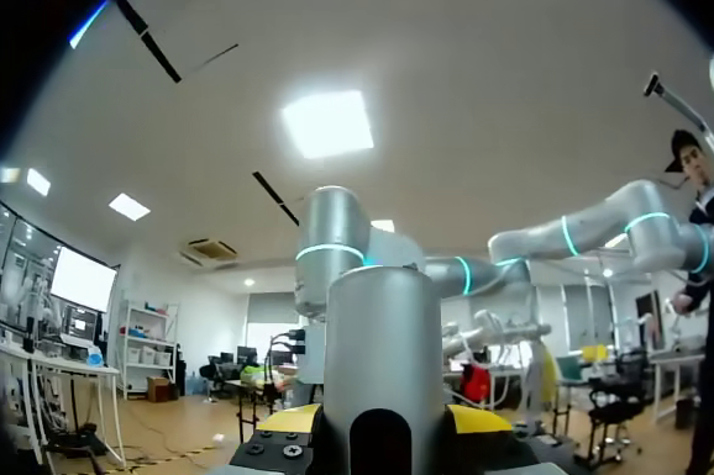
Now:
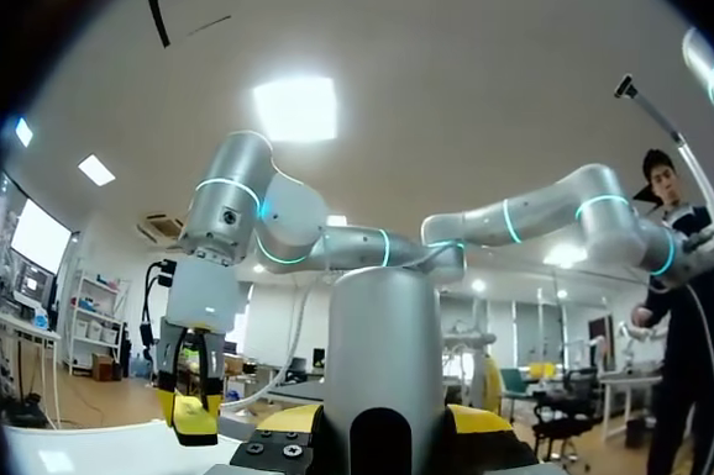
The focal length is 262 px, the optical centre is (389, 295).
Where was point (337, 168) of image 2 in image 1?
[378, 175]
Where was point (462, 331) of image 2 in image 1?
[519, 324]
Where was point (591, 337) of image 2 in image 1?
[639, 315]
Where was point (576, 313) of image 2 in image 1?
[623, 292]
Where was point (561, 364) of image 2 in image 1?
[612, 345]
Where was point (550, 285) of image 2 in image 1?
[596, 265]
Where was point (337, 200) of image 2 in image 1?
[381, 206]
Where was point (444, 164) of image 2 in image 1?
[481, 160]
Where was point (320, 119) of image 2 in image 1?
[353, 130]
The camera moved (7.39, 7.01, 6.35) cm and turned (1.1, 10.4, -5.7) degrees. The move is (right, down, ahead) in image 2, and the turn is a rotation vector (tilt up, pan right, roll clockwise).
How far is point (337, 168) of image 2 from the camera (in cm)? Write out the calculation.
In image 1: (378, 175)
Lens distortion: too large to triangulate
Depth ≈ 223.0 cm
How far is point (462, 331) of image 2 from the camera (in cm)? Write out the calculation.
In image 1: (519, 324)
Lens distortion: too large to triangulate
Depth ≈ 183.0 cm
